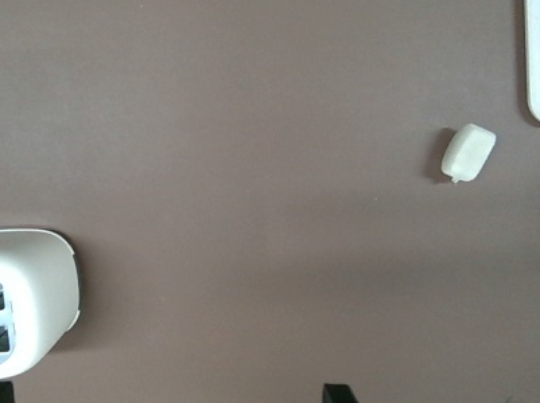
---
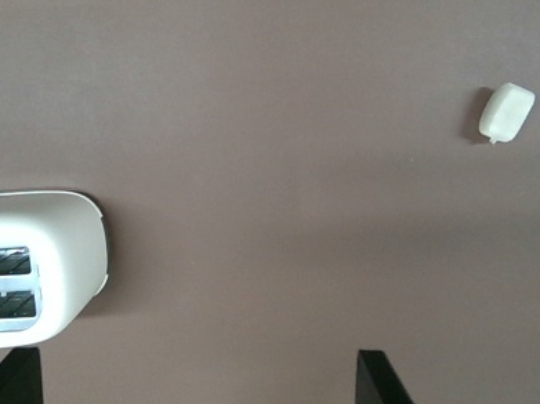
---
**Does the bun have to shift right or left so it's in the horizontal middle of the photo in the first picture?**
left

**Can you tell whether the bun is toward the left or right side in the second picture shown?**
right

